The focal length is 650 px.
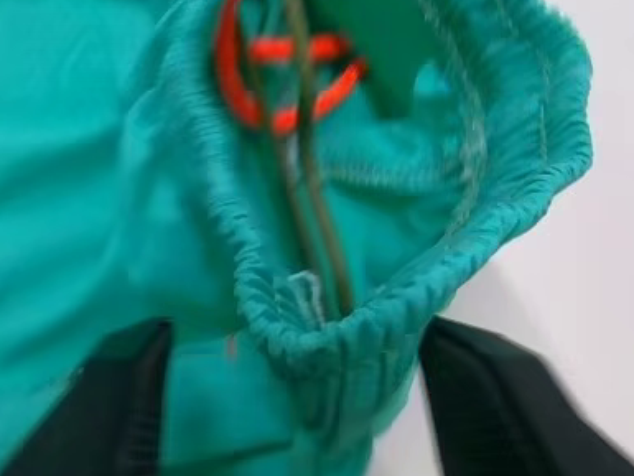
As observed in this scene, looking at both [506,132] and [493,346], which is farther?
[506,132]

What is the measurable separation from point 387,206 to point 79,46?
99 mm

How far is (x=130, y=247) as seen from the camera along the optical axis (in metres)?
0.155

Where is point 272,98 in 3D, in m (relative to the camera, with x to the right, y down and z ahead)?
(-0.010, -0.032, 0.153)

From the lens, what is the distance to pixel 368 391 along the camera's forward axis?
97 millimetres

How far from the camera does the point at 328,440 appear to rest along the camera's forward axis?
106mm

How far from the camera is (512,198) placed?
114 mm

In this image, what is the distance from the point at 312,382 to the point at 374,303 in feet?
0.048

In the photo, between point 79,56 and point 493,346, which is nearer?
point 493,346

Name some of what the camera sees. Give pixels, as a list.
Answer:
- wire hanger [300, 193]

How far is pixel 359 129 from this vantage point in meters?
0.170

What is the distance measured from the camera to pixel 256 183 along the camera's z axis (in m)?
0.145

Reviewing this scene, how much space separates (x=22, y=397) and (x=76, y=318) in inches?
0.89

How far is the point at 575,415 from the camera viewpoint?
0.074 m

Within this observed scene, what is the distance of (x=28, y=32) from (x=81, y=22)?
15mm

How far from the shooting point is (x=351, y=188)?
0.161 m

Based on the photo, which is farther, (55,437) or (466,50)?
(466,50)

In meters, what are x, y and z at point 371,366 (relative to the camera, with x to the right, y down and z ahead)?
(0.008, 0.018, 0.093)
